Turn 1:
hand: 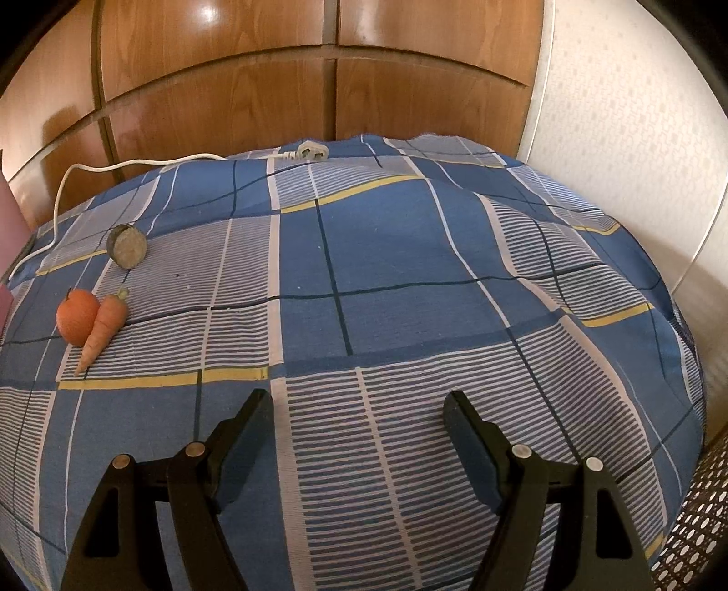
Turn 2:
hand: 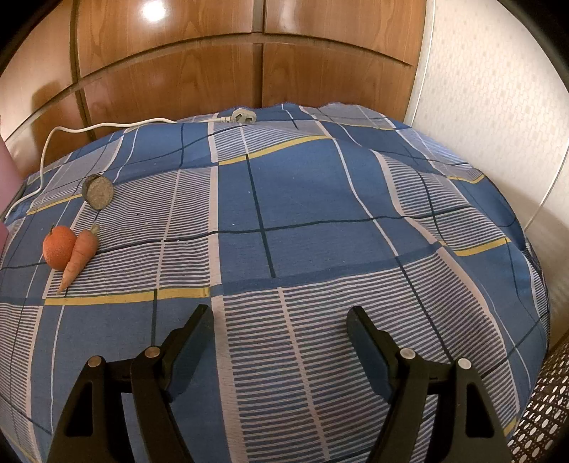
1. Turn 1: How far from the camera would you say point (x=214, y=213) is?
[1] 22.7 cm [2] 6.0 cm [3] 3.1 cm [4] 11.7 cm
1
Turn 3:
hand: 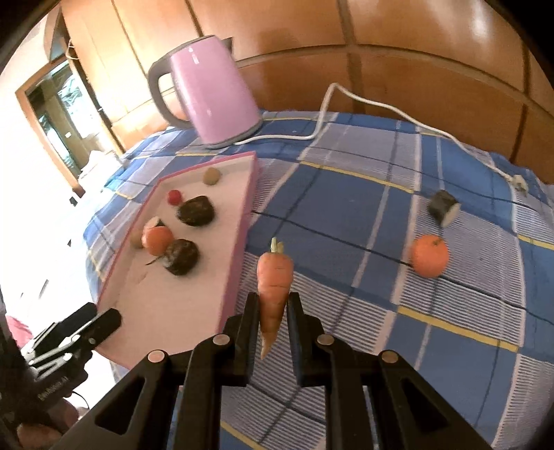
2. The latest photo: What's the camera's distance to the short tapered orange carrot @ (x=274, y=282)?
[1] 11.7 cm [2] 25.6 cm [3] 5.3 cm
1
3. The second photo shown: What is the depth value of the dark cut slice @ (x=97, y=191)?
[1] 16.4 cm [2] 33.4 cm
1
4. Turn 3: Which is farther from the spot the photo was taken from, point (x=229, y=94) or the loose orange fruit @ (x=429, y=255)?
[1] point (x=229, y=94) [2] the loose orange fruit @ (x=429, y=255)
1
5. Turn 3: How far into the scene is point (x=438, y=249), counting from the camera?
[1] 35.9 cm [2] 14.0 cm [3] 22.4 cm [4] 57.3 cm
2
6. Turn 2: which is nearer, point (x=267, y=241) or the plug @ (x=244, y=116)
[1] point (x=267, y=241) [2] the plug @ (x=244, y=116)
1
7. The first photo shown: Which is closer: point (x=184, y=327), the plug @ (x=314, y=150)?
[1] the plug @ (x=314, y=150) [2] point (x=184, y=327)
2
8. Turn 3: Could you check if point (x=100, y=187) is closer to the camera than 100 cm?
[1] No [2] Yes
2
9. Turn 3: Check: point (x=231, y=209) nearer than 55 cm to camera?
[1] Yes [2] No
1
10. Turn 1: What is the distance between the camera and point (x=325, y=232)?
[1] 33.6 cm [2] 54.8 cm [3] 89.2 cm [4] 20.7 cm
4
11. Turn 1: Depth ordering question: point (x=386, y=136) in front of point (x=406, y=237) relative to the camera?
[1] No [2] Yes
1
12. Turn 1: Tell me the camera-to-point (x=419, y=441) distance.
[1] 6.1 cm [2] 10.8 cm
2
